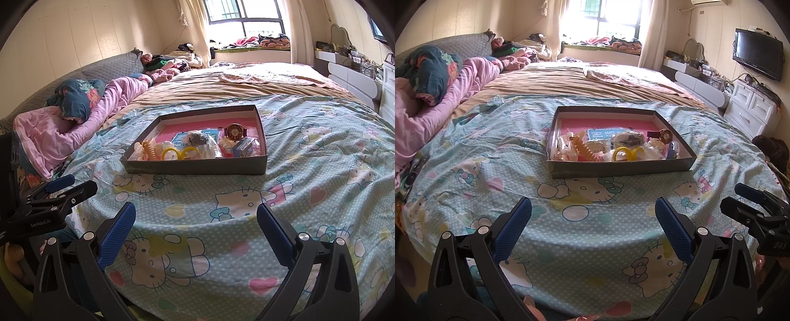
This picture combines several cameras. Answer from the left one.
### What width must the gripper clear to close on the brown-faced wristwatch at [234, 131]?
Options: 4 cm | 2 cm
4 cm

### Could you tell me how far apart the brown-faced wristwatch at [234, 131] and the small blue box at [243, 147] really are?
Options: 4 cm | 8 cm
4 cm

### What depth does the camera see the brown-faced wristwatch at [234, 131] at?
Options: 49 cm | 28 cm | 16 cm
28 cm

